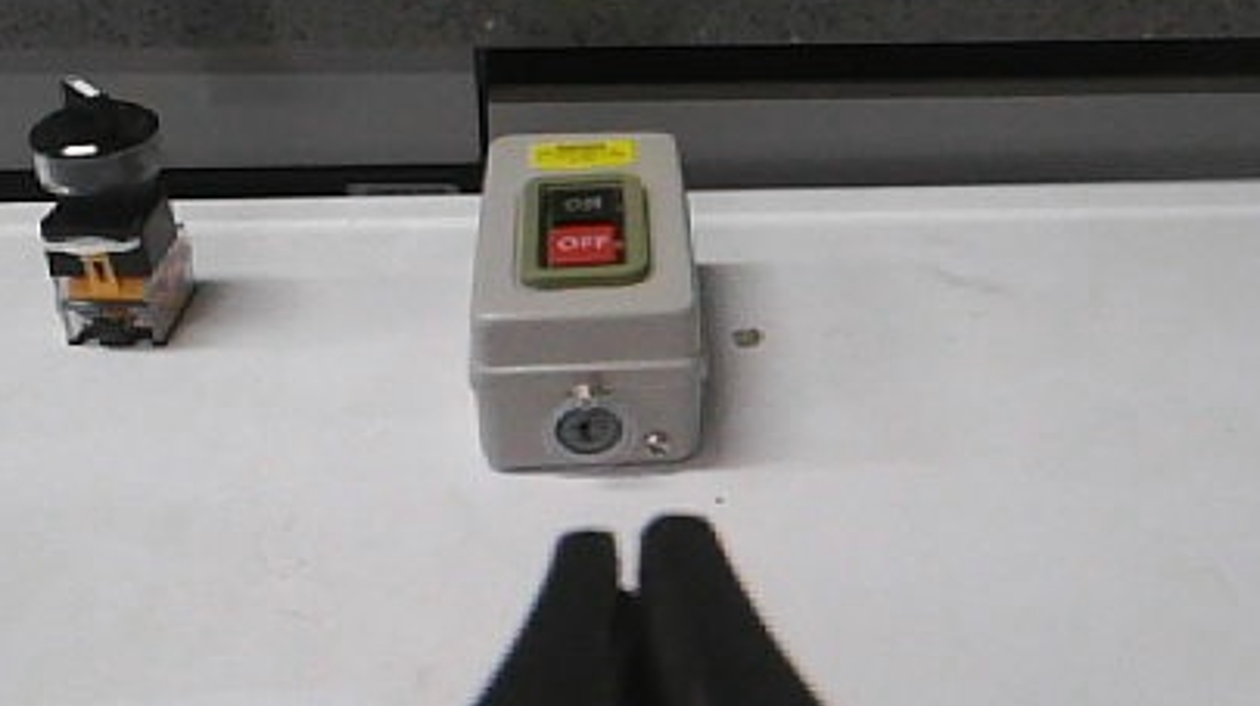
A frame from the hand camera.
<question>What would you say the width of the grey switch box is? Roughly is fine.</question>
<answer>55 millimeters</answer>
<question>How far is the grey switch box from me, looking through this camera? Roughly is fine.</question>
<answer>375 millimeters</answer>
